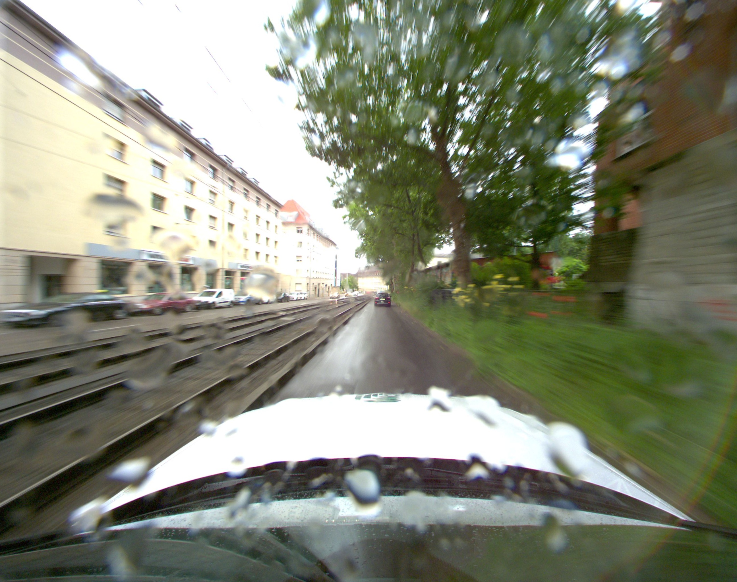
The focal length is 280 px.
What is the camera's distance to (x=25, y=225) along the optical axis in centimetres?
1493

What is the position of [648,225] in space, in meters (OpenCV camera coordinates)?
(7.75, -1.79, 7.78)

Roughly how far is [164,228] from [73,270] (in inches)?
314

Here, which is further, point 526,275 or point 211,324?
point 526,275

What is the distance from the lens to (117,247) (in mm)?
20175

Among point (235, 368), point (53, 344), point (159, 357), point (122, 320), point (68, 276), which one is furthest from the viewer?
point (68, 276)

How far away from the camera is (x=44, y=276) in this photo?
60.4 ft

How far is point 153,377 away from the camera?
5.71 meters

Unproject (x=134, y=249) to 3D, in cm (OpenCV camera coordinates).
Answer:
(-1868, -307, 2151)

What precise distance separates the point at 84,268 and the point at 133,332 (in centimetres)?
1145

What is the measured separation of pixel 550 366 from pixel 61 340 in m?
14.5

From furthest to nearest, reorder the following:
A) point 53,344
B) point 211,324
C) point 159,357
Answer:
point 211,324 → point 53,344 → point 159,357

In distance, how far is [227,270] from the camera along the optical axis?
35016 mm

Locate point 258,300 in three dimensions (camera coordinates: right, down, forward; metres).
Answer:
(-13.45, 1.27, 32.14)

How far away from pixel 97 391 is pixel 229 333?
599cm

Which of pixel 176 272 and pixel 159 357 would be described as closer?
pixel 159 357

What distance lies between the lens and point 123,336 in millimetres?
10564

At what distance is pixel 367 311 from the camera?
21691 millimetres

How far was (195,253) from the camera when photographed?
28.5 metres

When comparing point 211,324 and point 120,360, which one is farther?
point 211,324

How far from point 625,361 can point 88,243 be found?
26.7 meters

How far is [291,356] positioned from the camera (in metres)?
7.67

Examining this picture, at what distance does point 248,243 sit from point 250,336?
3322 cm
